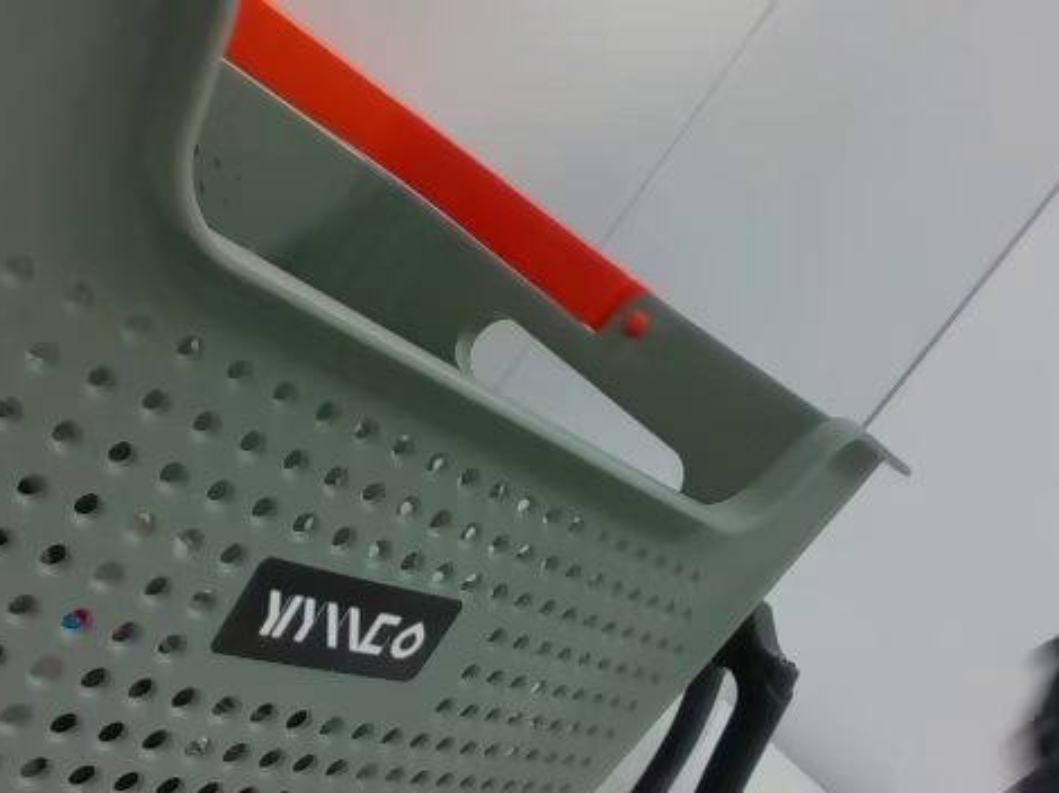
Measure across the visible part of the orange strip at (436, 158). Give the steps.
True size ≈ 2.1 cm
Edge pixels: (414, 188), (449, 141)
Size in pixels = √((449 - 414)² + (188 - 141)²) = 59 px
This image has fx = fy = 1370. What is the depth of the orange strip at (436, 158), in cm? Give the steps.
Distance = focal length · true size / size in pixels = 1370 · 2.1 / 59 = 48.8 cm
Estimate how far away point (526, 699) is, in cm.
32.8
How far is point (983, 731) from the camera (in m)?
0.897
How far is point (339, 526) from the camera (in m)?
0.248
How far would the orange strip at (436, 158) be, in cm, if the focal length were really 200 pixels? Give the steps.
Distance = focal length · true size / size in pixels = 200 · 2.1 / 59 = 7.1 cm
